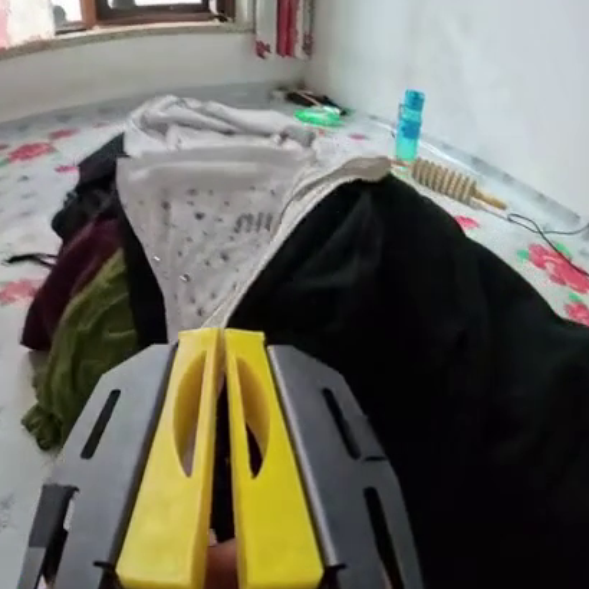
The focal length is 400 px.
### Estimate depth: the spot at column 368, row 142. I need it in m. Digits only.
1.80

### How far does the camera sit from the spot at column 312, row 89, in m? Digits only.
2.50

### What's the camera's distance to the spot at column 56, row 73, in m? Digits only.
1.78

### What's the camera's distance to the spot at column 3, row 520, in m? Digits only.
0.41

### Determine the distance from the spot at column 368, row 142 to the spot at column 56, row 73. I need it in m. Digits only.
1.67

### Pick the farther one: the spot at column 183, row 38 or the spot at column 45, row 2.
spot at column 183, row 38

